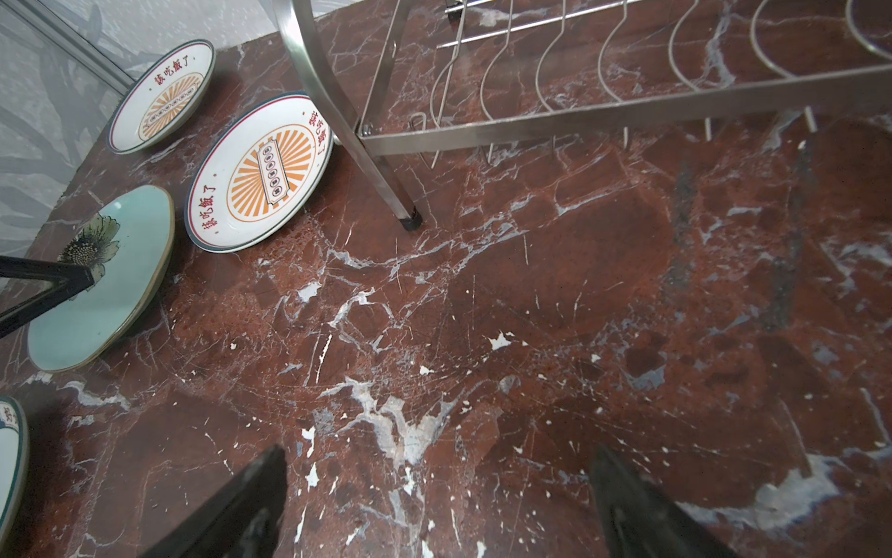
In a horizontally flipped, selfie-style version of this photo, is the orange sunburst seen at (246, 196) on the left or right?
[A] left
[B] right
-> B
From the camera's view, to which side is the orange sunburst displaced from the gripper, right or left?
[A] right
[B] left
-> B
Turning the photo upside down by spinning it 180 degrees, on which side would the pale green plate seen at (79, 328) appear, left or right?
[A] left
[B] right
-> B
